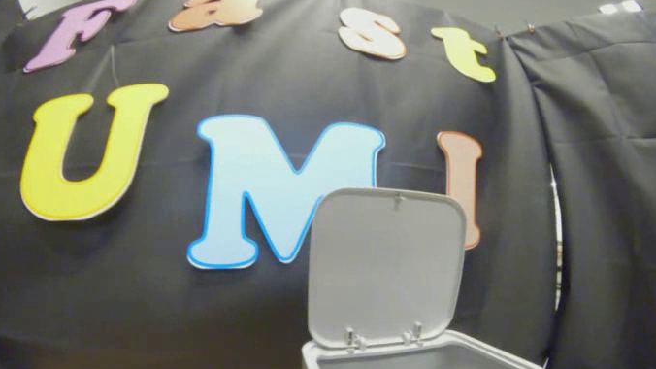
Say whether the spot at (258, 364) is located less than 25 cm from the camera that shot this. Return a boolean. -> False
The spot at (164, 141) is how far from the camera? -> Roughly 55.8 cm
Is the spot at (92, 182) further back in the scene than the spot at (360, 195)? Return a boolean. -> True
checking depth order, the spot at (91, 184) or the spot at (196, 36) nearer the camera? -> The spot at (91, 184)
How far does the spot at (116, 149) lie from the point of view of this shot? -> Roughly 52.2 cm
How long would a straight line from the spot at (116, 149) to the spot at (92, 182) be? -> Roughly 8.9 cm
